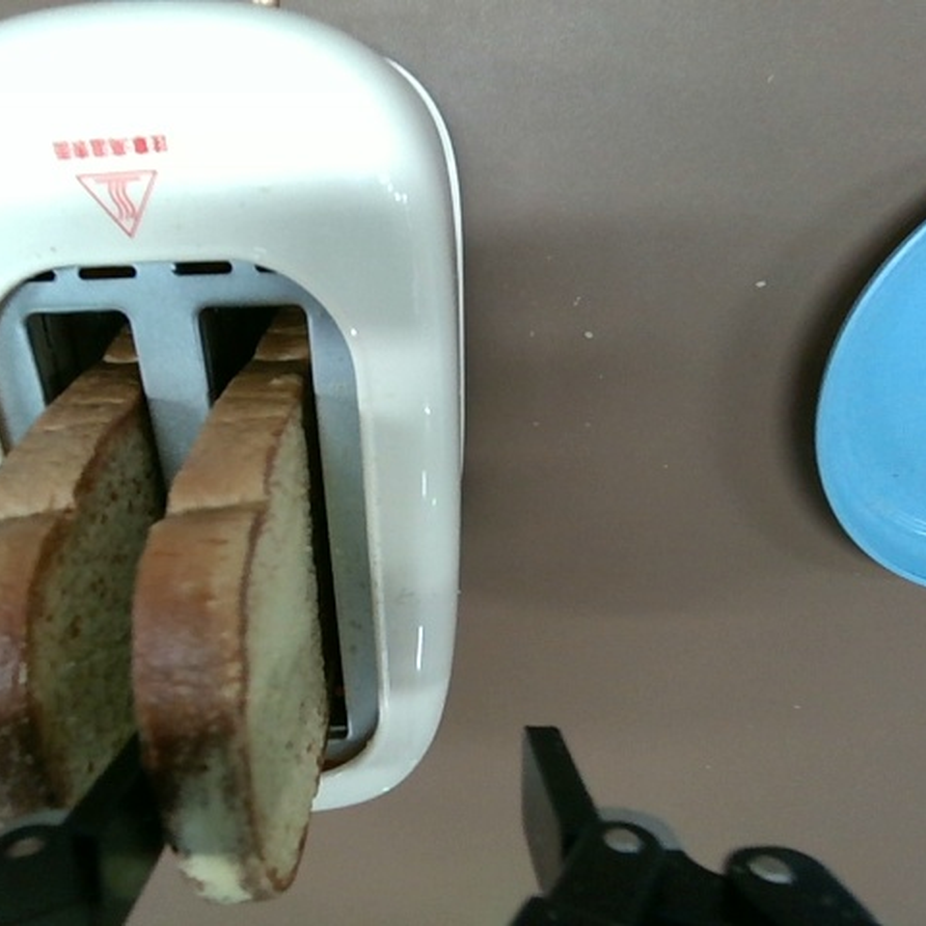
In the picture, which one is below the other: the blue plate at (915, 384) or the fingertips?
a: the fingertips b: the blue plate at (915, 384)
a: the fingertips
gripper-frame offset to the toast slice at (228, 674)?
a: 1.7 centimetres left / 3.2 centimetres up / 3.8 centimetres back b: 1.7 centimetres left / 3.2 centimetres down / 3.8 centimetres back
a: 1.7 centimetres left / 3.2 centimetres up / 3.8 centimetres back
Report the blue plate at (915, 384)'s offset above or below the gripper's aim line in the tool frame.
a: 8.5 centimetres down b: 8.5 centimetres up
b: 8.5 centimetres up
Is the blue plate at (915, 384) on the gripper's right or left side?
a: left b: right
b: right
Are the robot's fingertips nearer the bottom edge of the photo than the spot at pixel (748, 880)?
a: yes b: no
b: no
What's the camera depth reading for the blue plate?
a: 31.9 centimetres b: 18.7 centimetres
a: 31.9 centimetres
